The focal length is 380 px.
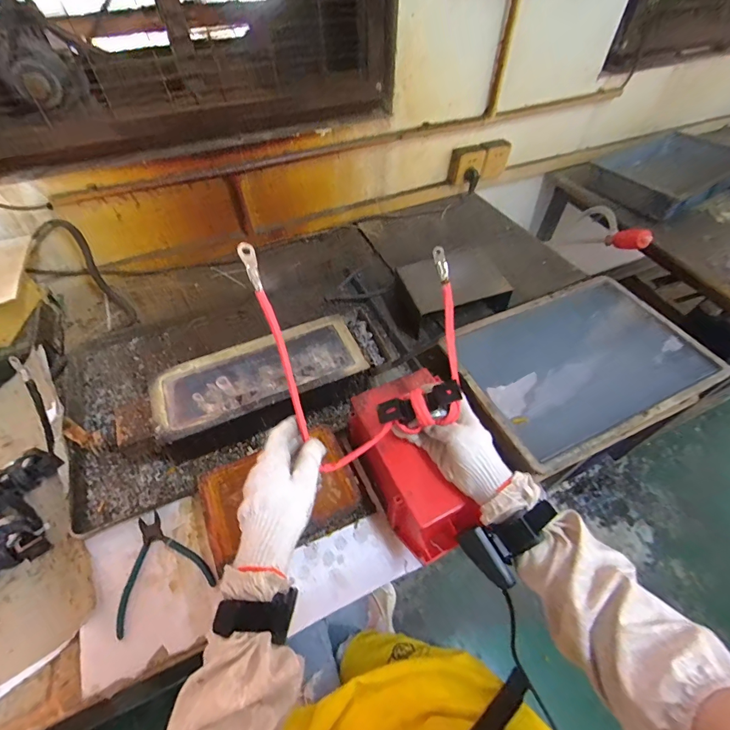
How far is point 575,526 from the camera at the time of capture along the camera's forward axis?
394 millimetres

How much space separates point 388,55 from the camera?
0.84m

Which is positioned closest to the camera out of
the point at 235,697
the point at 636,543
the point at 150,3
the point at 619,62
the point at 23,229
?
the point at 235,697

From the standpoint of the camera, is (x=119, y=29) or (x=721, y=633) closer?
(x=119, y=29)

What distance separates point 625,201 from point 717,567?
1299mm

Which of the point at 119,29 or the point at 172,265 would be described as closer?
the point at 119,29

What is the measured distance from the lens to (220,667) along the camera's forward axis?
0.27 metres

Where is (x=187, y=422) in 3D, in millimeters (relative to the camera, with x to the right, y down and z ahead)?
(-267, 87, 567)

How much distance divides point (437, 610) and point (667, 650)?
3.470 ft

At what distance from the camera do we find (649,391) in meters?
0.84

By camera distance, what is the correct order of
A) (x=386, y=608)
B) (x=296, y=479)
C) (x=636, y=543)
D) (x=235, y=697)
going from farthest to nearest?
(x=636, y=543), (x=386, y=608), (x=296, y=479), (x=235, y=697)

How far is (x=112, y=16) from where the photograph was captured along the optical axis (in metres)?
0.67

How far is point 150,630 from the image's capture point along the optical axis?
480 millimetres

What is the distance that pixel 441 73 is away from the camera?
919 millimetres

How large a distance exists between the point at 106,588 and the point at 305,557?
267mm

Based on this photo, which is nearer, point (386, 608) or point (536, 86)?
point (386, 608)

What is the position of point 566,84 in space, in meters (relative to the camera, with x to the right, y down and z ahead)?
(0.649, -0.901, 1.207)

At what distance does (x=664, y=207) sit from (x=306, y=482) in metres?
1.49

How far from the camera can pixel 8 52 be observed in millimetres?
662

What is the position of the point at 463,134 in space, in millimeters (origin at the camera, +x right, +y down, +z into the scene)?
(285, -668, 1087)

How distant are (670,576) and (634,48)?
169.0 cm

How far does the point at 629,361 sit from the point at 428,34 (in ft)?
2.79

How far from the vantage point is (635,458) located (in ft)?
5.26
